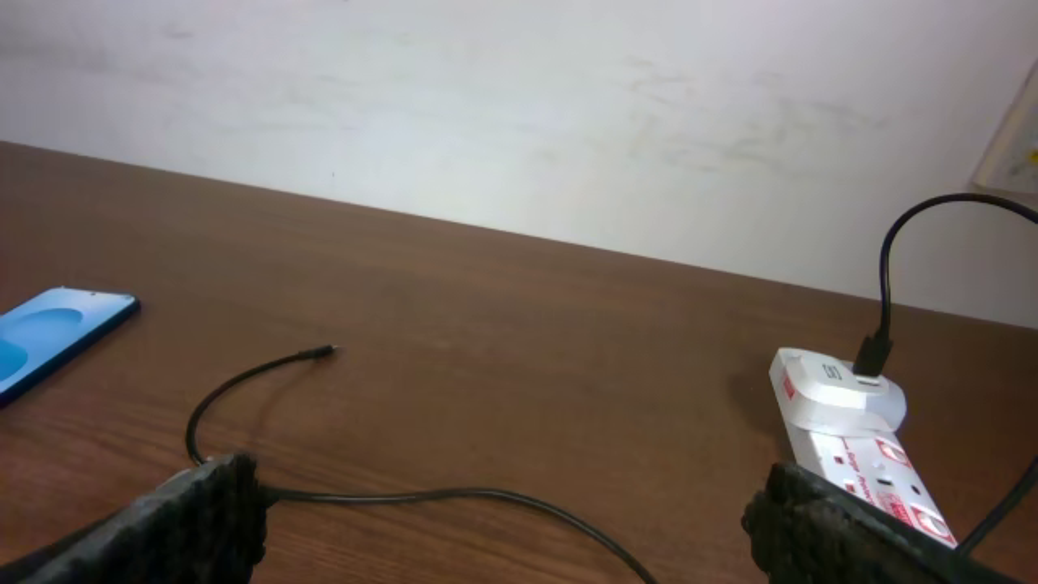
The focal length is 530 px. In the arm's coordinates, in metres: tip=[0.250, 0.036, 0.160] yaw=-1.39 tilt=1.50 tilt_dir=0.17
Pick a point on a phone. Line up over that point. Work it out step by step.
Phone: pixel (55, 325)
Where the gripper would land: below the image
Error right in the image ≈ -0.320 m
Error up in the image ≈ 0.251 m
Image right, in the arm's axes = (cos(yaw), sin(yaw)) = (cos(-1.39), sin(-1.39)) = (0.180, -0.984)
Image up, in the arm's axes = (-sin(yaw), cos(yaw)) = (0.984, 0.180)
Move = error right × image right + error up × image up = -0.320 × (0.180, -0.984) + 0.251 × (0.984, 0.180) = (0.189, 0.360) m
New position = tip + move = (0.250, 0.036) + (0.189, 0.360) = (0.439, 0.396) m
Distance to move = √(0.189² + 0.360²) = 0.407 m
Lined up to begin with (within 0.02 m)? 0.407 ≥ 0.02, so no
